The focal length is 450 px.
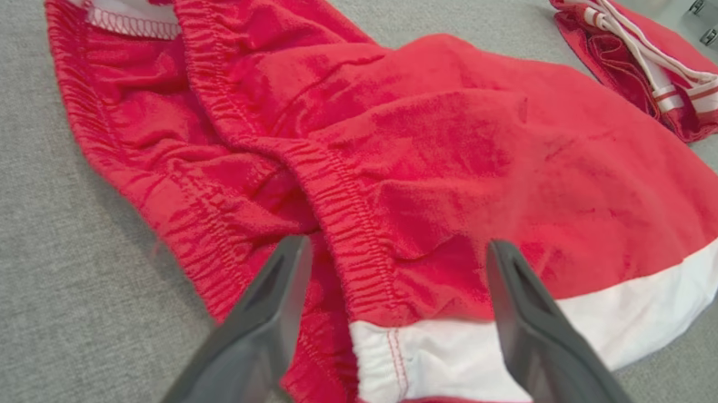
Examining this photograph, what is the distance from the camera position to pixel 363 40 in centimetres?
19.1

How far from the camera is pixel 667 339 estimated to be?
152 mm

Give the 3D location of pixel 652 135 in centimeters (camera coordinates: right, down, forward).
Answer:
(15.3, -3.5, 22.3)

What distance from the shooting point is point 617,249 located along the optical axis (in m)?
0.160

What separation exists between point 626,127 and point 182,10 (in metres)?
0.207

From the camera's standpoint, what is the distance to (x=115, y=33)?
16.6 centimetres

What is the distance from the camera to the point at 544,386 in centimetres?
6.7

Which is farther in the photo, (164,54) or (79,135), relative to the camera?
(164,54)

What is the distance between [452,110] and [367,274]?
0.062 m

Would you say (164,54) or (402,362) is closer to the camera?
(402,362)

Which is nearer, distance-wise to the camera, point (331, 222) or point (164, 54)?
point (331, 222)

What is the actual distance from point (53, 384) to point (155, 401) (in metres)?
0.024

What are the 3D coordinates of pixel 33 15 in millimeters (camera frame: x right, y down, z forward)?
(-125, -71, 175)

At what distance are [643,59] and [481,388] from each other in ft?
0.910

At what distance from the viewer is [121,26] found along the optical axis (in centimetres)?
16.6

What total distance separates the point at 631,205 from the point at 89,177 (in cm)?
18.9

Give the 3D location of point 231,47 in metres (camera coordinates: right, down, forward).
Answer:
(-0.046, -0.056, 0.166)

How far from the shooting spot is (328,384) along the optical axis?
0.125m

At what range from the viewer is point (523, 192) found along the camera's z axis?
14.2cm

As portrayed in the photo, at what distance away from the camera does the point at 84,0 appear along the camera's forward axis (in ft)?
0.508

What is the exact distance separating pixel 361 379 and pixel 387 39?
19.7 centimetres
